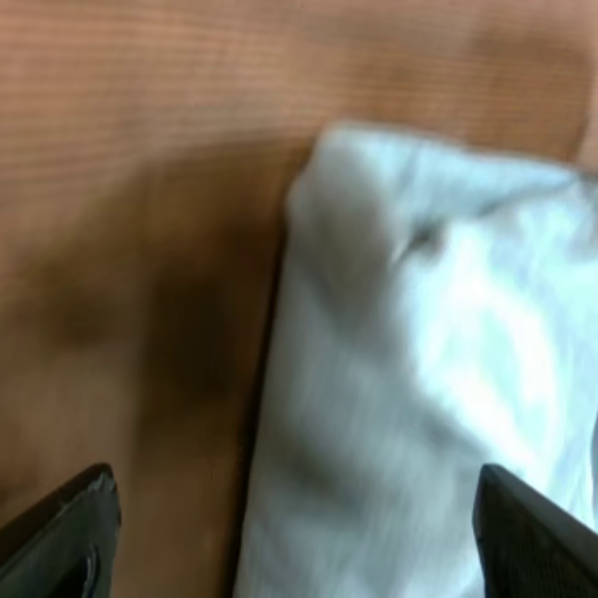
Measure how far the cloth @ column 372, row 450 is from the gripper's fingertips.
Roughly 2.9 cm.
